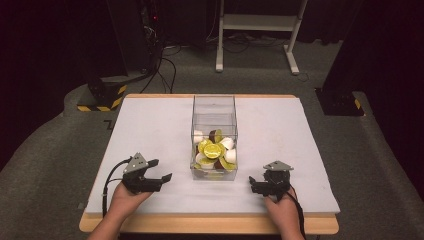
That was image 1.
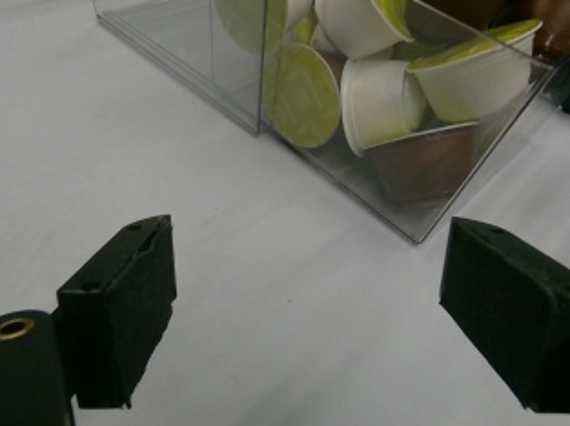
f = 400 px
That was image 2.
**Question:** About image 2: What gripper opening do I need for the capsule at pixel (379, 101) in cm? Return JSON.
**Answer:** {"estimate_cm": 5.2}

